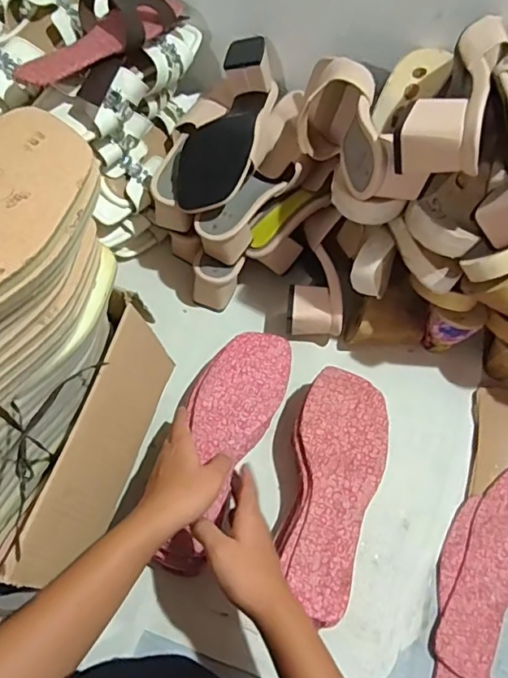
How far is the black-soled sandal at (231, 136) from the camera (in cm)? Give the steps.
Edges: (255, 36), (194, 214)
Actual size ~ 22.7 cm
Size in the image = sqrt((255 - 194)**2 + (214 - 36)**2) = 188 px
Focal length ~ 510 px
Depth = focal length * actual size / size in the image = 510 * 22.7 / 188 = 61.6 cm
